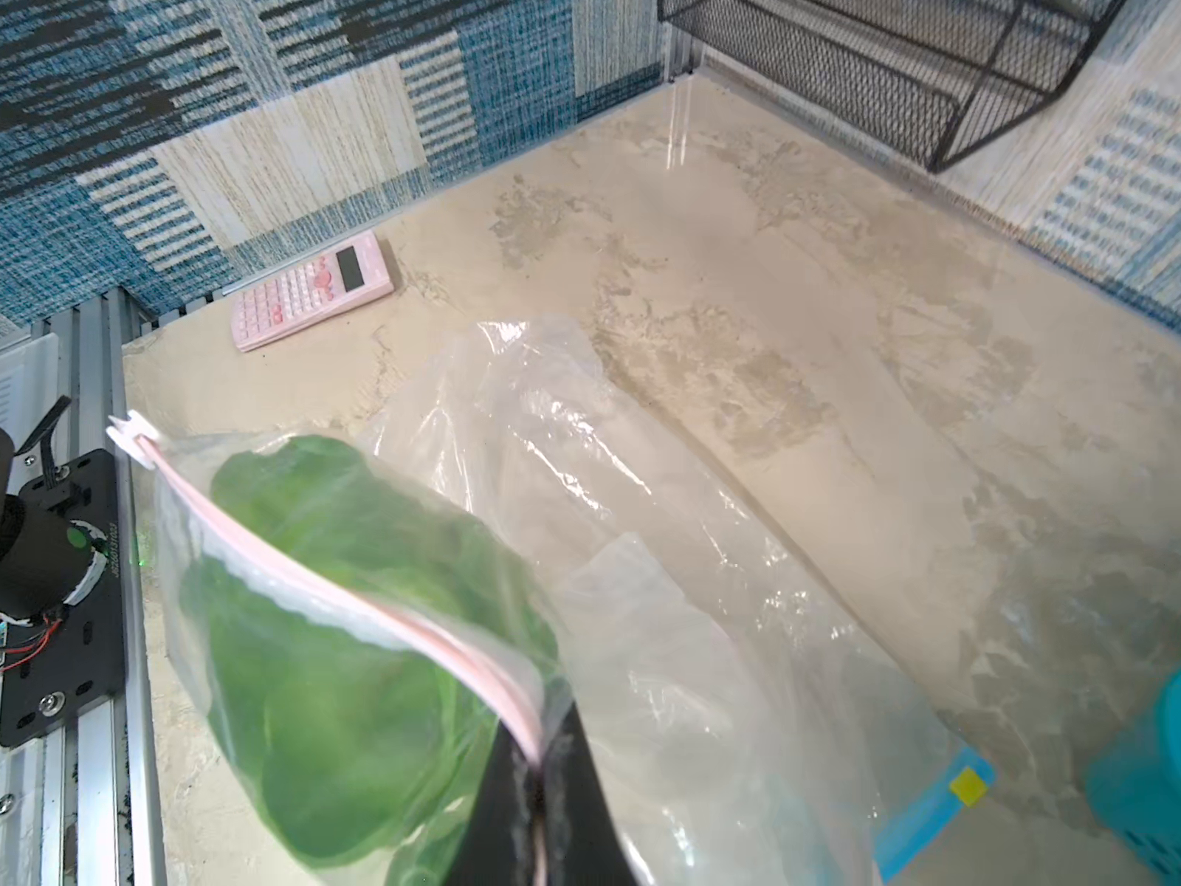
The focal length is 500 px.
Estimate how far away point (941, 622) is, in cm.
27.9
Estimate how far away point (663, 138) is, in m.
0.553
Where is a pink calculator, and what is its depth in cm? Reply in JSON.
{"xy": [340, 278], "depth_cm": 47.7}
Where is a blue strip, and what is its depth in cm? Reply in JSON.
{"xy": [921, 822], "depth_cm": 23.8}
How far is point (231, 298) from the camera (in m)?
0.507
